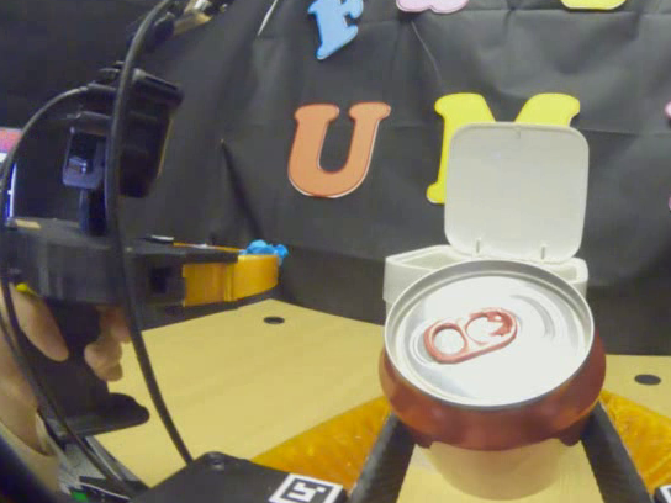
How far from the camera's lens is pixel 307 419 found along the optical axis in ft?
1.814

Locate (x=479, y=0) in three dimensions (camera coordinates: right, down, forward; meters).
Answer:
(0.309, -0.764, 0.815)

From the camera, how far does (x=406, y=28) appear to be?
94.3 centimetres

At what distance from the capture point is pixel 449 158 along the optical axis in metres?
0.508

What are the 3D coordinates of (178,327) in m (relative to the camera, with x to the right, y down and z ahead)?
(-0.406, 0.205, 0.904)

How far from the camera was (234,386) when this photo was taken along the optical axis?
646 millimetres

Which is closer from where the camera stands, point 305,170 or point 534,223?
point 534,223

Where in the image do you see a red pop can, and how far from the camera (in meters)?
(491, 369), 0.094 meters

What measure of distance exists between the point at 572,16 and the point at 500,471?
104.7 cm

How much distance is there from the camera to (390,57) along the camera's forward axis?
972 millimetres

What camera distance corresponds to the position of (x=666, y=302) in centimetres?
60.0

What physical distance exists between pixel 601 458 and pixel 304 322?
0.933m

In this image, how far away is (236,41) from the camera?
1097 millimetres

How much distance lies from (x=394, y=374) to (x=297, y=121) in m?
1.118

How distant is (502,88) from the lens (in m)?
0.788

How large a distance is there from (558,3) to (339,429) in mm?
1082

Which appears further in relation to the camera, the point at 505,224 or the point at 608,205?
the point at 608,205

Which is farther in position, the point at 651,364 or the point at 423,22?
the point at 423,22
